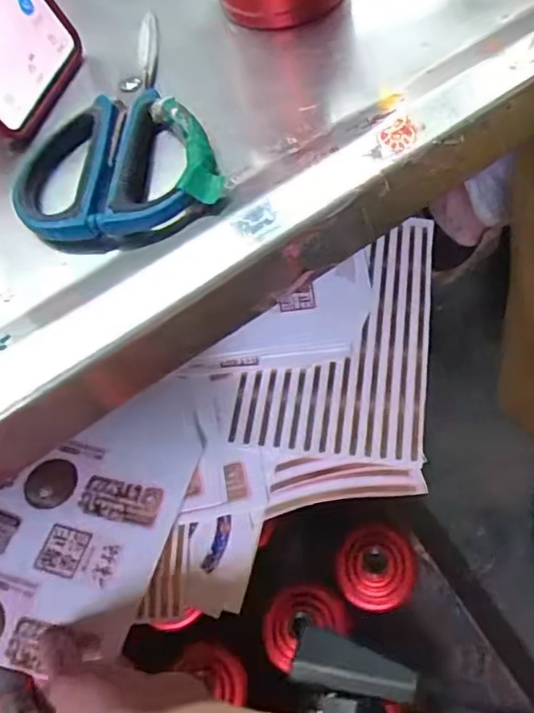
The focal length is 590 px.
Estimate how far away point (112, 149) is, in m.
0.281
